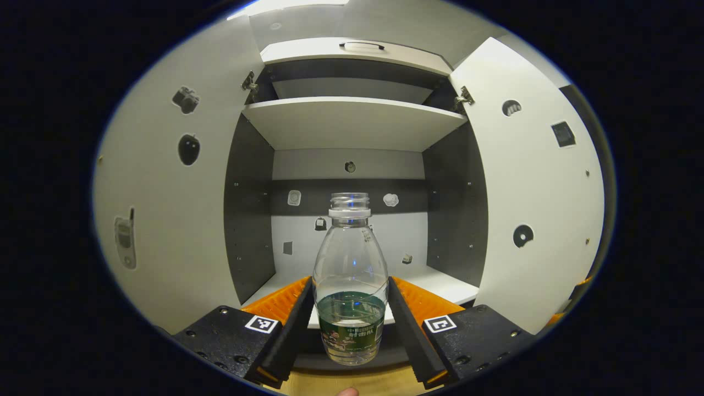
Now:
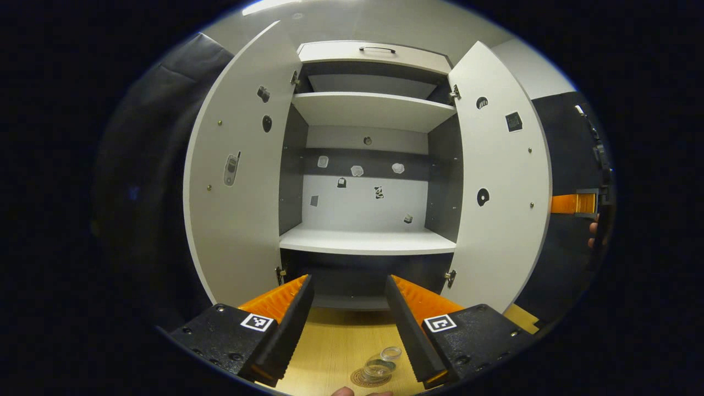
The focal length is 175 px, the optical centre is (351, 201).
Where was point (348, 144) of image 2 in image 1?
[326, 173]
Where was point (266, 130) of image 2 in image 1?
[187, 160]
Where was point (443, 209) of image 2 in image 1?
[452, 246]
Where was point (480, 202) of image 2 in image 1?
[519, 242]
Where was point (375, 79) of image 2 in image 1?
[358, 85]
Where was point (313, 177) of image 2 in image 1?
[284, 218]
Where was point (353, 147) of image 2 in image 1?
[333, 176]
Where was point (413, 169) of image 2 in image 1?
[408, 199]
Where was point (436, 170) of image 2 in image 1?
[437, 198]
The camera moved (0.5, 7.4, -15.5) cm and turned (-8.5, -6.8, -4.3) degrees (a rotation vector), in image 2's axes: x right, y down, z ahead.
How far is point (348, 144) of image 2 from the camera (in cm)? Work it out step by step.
Match in image 1: (326, 173)
Lens distortion: too large to triangulate
Estimated depth: about 66.6 cm
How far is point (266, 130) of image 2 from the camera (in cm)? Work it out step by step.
Match in image 1: (187, 160)
Lens distortion: too large to triangulate
Estimated depth: about 29.8 cm
